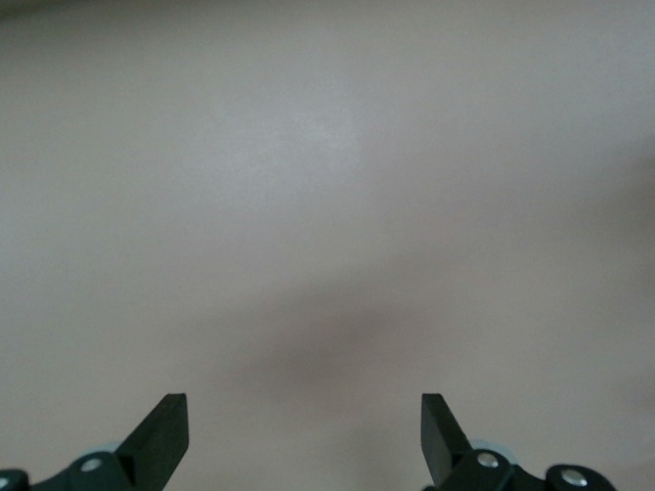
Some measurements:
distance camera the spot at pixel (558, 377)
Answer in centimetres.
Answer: 64.4 centimetres
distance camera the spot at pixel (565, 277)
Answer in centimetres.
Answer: 62.5 centimetres
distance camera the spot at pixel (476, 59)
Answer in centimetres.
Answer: 57.6 centimetres
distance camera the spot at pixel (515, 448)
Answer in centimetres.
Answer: 65.3 centimetres
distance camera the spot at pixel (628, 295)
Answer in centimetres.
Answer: 63.7 centimetres
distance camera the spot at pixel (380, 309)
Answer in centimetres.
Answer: 60.9 centimetres
